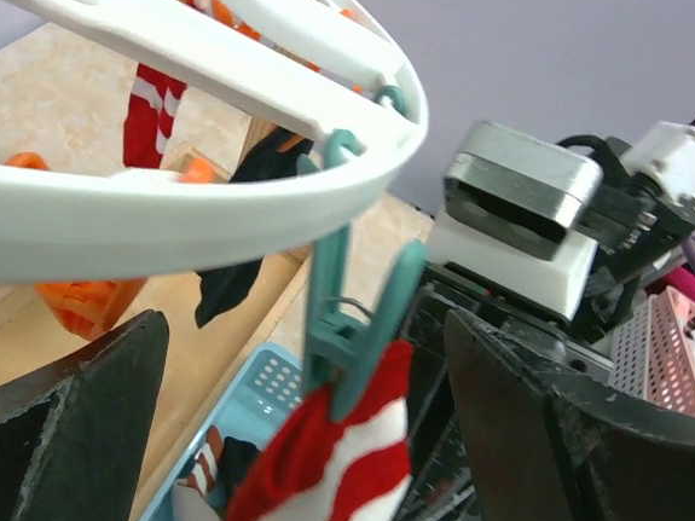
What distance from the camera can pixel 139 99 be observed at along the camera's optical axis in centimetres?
32.5

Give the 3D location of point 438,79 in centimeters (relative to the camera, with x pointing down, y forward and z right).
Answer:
(-27.2, 79.4, 13.4)

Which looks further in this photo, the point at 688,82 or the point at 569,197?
the point at 688,82

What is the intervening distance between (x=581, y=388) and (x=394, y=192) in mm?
838

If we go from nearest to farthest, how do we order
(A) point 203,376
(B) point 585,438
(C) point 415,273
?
(B) point 585,438, (C) point 415,273, (A) point 203,376

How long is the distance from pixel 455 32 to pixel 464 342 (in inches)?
27.79

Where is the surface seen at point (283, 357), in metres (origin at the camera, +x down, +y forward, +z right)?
(0.096, 0.517, -0.065)

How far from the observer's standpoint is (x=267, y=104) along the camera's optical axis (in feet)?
0.426

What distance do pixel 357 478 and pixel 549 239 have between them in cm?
10.0

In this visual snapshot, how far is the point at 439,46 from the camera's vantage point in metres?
0.760

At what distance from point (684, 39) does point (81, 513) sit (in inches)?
31.86

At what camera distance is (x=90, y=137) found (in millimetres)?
671

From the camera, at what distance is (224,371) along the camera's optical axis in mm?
565

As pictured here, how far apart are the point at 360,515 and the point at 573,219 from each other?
0.114 meters

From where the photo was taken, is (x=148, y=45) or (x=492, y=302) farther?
(x=492, y=302)

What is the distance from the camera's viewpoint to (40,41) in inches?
28.78

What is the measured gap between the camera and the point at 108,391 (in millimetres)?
100

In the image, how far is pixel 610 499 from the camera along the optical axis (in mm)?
72

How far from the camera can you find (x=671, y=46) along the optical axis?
0.682 meters

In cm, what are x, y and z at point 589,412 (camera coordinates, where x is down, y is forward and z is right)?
(2.3, 8.1, 3.6)

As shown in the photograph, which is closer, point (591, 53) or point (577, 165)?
point (577, 165)

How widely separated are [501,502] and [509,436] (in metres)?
0.016

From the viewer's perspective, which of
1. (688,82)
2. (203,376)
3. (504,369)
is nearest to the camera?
(504,369)
